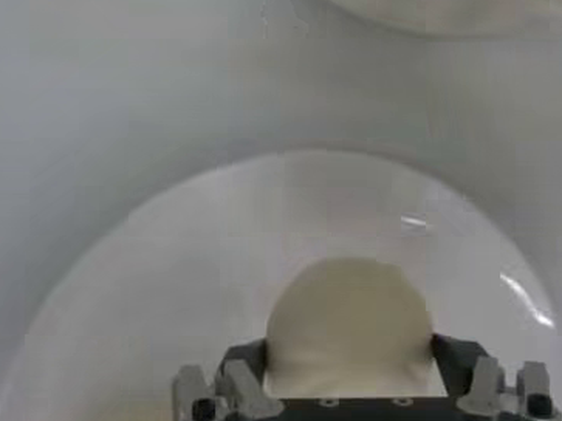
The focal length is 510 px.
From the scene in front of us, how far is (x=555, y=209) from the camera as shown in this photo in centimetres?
31.8

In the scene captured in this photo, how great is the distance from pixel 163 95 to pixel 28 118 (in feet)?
0.216

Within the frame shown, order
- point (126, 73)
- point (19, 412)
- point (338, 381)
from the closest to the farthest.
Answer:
point (338, 381)
point (19, 412)
point (126, 73)

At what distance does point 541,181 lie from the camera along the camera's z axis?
0.317m

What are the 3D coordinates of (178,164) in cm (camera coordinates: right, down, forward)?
(-5.3, -2.4, 27.9)

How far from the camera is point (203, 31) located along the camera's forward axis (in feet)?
0.934

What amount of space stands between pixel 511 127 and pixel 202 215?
202mm

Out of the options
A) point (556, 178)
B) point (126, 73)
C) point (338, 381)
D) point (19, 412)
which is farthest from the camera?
point (556, 178)

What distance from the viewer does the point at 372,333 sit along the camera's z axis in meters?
0.213

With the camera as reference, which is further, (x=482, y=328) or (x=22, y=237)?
(x=482, y=328)

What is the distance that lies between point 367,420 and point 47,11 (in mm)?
248

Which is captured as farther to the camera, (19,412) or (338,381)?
(19,412)

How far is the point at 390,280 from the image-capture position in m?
0.221

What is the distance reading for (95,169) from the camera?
10.68 inches

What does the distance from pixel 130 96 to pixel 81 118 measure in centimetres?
2.7

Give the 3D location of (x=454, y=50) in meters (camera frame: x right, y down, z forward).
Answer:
(0.108, -0.099, 0.311)

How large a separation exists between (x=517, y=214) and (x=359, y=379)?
17.3cm

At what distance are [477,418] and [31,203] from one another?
8.96 inches

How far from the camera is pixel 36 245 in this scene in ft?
0.868

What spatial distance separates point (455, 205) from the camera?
0.926 ft

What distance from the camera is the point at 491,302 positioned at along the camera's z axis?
0.962ft

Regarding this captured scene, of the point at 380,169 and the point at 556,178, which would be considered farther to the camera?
the point at 556,178

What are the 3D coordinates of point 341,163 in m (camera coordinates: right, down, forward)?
(0.032, -0.025, 0.268)
